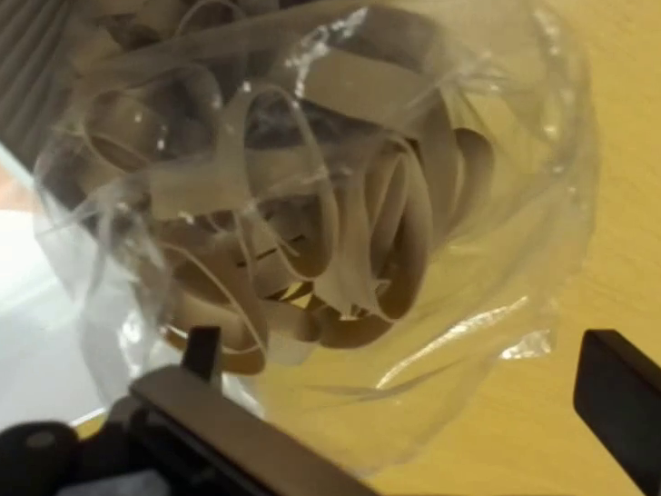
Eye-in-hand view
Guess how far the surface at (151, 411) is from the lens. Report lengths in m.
0.108

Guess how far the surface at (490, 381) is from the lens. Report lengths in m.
0.526

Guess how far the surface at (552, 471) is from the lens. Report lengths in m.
0.608

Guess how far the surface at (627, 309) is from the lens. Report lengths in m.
0.487

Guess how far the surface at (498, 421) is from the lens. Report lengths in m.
0.557

